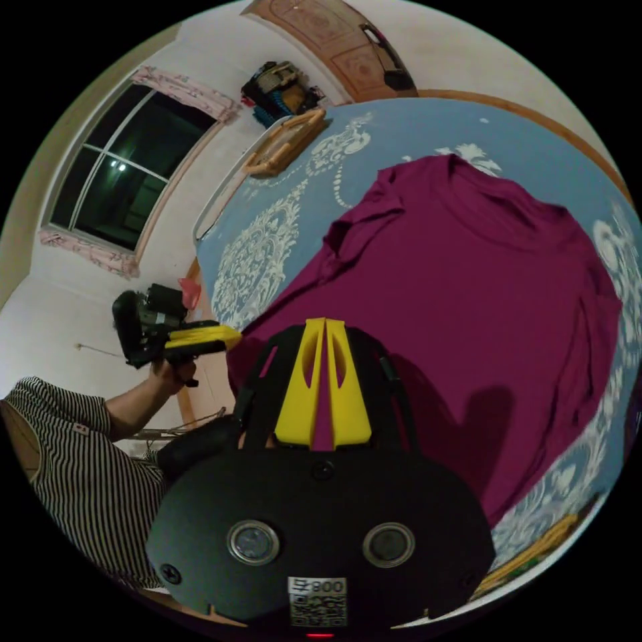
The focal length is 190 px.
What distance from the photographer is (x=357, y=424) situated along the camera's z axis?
65mm

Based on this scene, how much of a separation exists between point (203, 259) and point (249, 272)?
0.702 meters

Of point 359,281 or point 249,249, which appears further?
point 249,249

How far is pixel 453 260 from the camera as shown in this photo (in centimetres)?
28.2

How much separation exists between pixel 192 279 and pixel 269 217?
3.739m

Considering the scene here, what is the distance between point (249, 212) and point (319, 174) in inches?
17.64

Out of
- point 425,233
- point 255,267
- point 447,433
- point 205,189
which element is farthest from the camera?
point 205,189

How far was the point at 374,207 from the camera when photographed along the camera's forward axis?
0.399m

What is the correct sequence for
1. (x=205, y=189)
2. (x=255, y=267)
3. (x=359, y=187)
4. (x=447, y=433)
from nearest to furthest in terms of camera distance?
(x=447, y=433), (x=359, y=187), (x=255, y=267), (x=205, y=189)

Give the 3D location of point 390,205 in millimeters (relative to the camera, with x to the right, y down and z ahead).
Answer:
(161, -291, 377)

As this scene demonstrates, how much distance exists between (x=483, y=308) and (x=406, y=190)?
0.328 meters

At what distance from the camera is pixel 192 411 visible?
2.506m

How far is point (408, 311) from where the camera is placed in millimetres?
315

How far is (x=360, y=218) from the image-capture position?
0.416 m

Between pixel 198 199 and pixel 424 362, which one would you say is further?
pixel 198 199

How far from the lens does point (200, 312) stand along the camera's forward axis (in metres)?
2.964

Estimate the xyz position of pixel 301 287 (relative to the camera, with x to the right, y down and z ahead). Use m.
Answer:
(-0.054, -0.107, 0.482)

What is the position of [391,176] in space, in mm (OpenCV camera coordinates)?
(181, -397, 382)

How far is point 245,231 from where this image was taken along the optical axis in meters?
0.801

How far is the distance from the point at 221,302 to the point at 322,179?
654 millimetres

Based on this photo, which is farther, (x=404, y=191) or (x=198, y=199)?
(x=198, y=199)

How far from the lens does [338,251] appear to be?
1.429 ft

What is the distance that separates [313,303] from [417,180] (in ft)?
1.328
